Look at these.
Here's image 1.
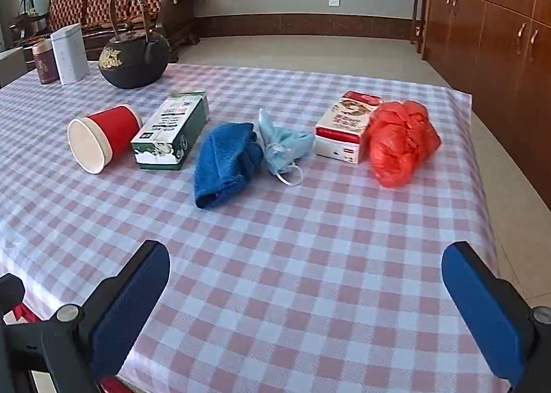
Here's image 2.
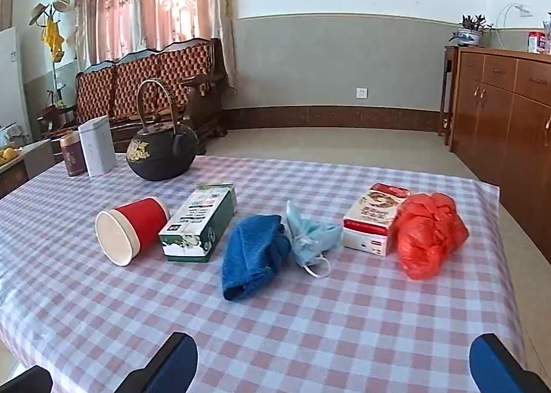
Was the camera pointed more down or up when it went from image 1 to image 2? Up
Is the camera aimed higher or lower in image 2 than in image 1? Higher
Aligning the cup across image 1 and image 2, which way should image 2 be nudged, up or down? Up
